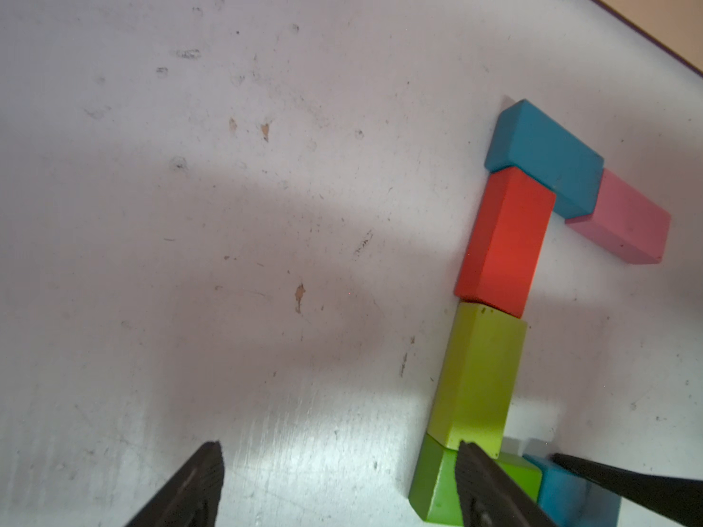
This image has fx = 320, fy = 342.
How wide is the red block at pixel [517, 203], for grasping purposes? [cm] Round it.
3 cm.
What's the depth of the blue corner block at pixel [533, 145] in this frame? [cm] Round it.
15 cm.
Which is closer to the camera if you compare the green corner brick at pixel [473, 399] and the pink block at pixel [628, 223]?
The green corner brick.
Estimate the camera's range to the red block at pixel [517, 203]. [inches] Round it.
6 in.
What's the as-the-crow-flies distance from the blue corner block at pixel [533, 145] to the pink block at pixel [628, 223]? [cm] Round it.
7 cm.
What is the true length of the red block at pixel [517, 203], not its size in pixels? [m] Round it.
0.06 m.
